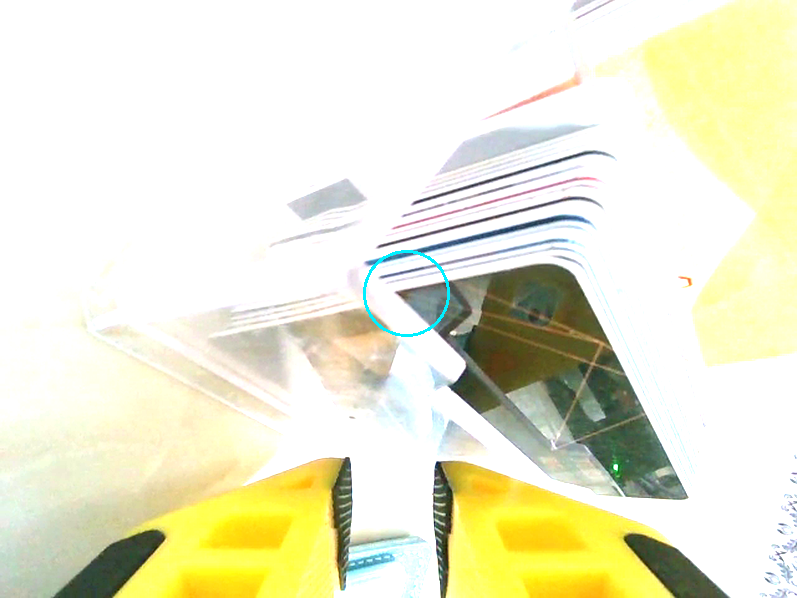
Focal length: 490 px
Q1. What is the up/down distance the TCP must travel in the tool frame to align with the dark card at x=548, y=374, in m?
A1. 0.036 up

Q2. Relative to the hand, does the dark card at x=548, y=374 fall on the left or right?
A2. right

